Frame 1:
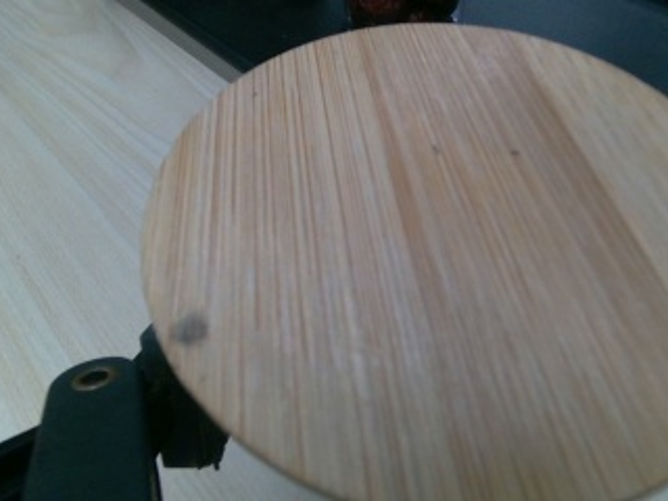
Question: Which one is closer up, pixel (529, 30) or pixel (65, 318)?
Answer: Pixel (65, 318), by the look of it.

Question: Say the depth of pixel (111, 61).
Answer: Its depth is about 266 mm.

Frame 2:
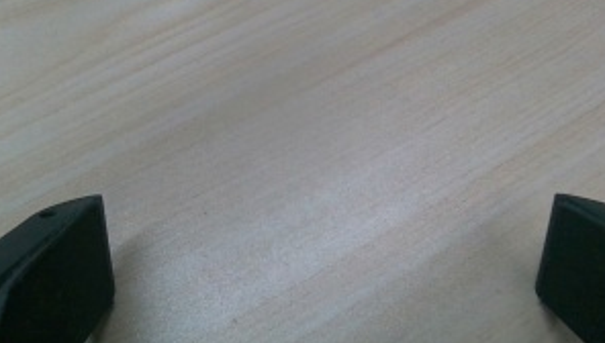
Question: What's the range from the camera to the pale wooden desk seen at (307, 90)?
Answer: The depth is 125 mm.

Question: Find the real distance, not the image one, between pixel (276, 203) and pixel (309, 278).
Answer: That's roughly 20 mm.

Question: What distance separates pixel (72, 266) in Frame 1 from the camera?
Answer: Approximately 191 mm.

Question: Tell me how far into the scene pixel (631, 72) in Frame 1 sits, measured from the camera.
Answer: That's 206 mm.

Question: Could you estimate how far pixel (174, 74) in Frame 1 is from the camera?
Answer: The camera is 255 mm from pixel (174, 74) in Frame 1.

